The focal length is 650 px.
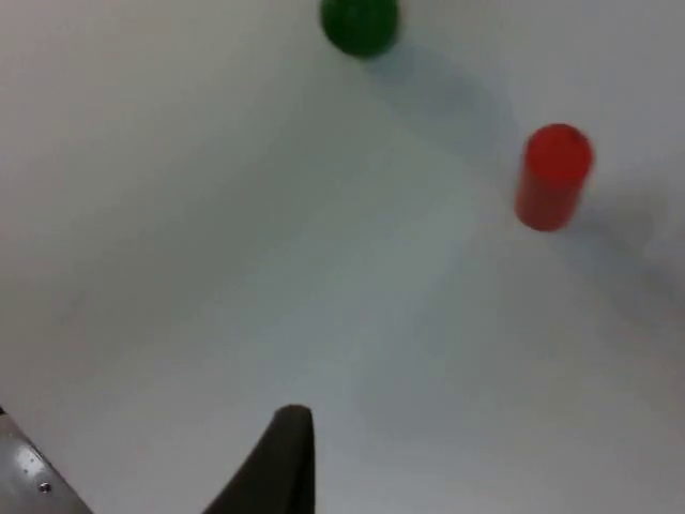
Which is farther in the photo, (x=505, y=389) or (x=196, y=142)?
(x=196, y=142)

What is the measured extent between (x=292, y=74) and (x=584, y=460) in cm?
25.8

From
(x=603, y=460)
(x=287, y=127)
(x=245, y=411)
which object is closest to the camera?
(x=603, y=460)

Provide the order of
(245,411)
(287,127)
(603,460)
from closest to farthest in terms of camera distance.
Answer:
(603,460)
(245,411)
(287,127)

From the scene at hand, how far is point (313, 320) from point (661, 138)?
202 millimetres

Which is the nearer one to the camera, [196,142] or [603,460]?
[603,460]

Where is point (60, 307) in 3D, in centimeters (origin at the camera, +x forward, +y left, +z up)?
(36.1, 15.4, -1.8)

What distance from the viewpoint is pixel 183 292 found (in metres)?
0.353

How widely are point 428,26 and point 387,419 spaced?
0.727ft

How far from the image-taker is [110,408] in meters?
0.341

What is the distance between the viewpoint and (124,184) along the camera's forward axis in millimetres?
376

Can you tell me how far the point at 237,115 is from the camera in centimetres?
37.8

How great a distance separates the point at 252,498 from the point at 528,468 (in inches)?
9.85

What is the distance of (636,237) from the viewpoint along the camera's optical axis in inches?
12.83

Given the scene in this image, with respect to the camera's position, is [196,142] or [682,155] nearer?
[682,155]

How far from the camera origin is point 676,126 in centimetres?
33.8

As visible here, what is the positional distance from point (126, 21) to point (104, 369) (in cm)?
21.6

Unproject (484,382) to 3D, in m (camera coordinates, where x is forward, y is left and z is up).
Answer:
(0.317, -0.069, -0.052)

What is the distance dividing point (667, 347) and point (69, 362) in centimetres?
30.2

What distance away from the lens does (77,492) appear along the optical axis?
0.332 m

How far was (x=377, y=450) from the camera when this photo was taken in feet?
1.037

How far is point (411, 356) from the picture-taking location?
1.069ft

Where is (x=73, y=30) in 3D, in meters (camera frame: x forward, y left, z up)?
(0.411, 0.167, 0.153)
